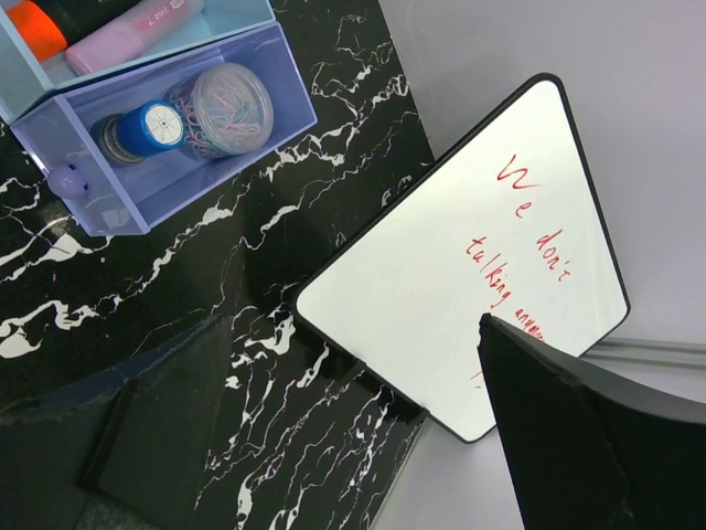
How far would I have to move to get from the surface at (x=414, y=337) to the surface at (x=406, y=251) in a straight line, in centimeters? 11.0 centimetres
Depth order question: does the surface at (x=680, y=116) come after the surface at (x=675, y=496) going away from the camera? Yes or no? Yes
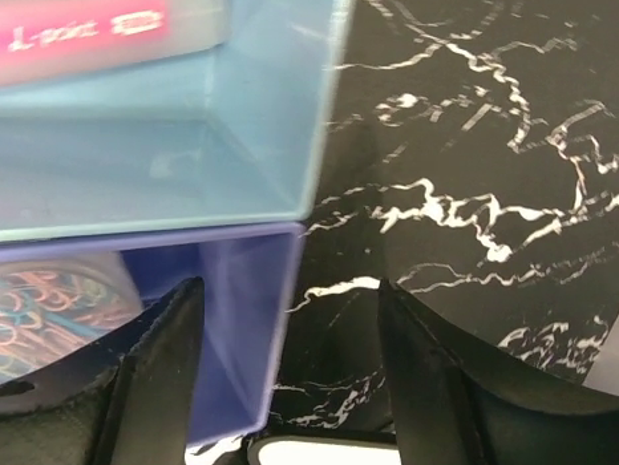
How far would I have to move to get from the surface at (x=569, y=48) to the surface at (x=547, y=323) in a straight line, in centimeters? 20.6 centimetres
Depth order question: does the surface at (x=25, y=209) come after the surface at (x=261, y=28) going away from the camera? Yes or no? No
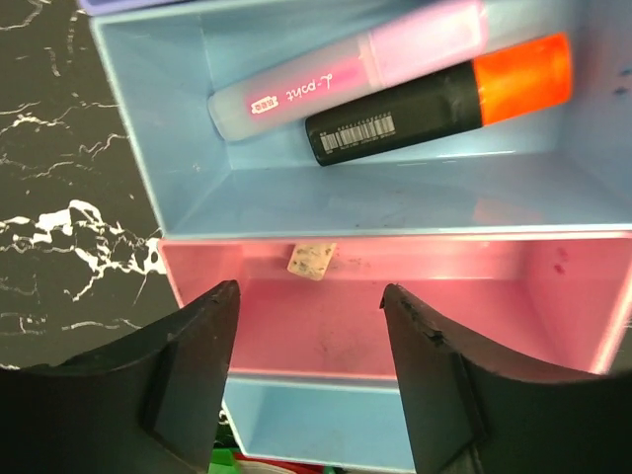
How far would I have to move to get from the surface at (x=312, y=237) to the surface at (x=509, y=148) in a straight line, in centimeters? 10.7 centimetres
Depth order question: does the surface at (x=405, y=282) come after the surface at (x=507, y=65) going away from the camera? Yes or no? Yes
